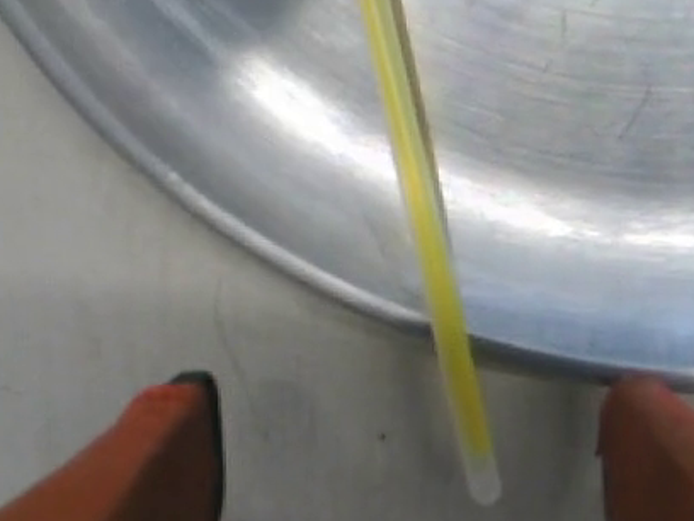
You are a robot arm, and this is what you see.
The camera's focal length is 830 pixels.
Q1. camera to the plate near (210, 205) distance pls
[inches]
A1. 5 inches

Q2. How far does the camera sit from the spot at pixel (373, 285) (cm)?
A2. 14 centimeters

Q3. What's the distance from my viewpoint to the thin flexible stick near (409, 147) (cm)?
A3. 13 centimeters

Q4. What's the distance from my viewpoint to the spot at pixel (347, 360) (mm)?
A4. 149 millimeters

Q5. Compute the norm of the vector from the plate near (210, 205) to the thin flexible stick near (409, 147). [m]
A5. 0.03 meters

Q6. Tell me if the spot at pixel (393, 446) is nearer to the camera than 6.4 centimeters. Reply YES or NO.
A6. NO

